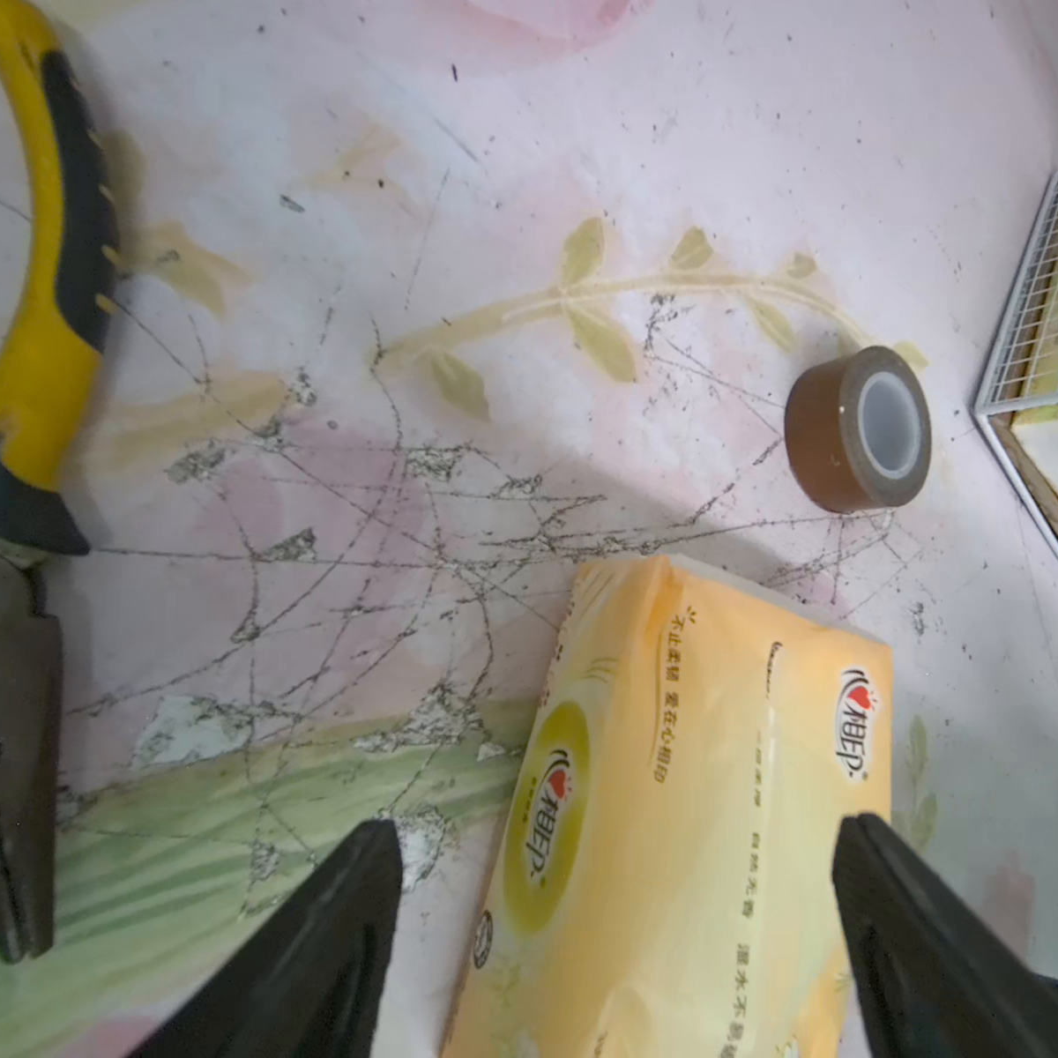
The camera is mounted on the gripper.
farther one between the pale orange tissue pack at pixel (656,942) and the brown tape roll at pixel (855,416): brown tape roll
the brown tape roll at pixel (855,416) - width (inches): 2
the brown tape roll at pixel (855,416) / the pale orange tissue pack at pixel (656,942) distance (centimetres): 16
